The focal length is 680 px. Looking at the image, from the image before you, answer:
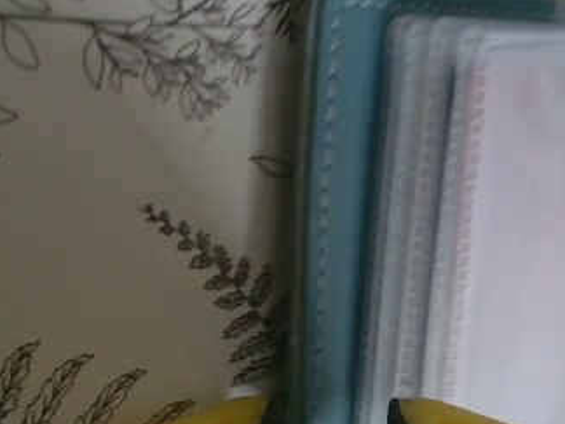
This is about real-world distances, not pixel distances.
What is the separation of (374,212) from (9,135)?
0.048 metres

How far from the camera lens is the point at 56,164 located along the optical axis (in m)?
0.075

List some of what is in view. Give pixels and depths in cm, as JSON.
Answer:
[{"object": "card holder", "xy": [323, 194], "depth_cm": 9.0}]

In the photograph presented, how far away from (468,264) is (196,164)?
44mm

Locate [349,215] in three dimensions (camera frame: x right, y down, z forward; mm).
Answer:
(9, 0, 93)

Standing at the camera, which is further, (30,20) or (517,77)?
(517,77)

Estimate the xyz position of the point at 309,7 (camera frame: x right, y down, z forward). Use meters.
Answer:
(0.004, -0.027, 0.088)

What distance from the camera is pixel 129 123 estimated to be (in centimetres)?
7.9

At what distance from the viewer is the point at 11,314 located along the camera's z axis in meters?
0.076

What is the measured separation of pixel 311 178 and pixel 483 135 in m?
0.026

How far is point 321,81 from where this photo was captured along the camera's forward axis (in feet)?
0.280

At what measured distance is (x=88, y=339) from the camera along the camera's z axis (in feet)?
0.271

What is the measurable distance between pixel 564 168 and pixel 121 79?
0.072 meters

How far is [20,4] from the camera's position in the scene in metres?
0.068

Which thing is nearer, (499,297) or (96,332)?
(96,332)

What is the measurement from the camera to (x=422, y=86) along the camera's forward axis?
89 millimetres

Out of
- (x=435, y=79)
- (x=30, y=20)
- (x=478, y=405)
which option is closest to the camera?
(x=30, y=20)

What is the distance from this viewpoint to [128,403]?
3.49 inches
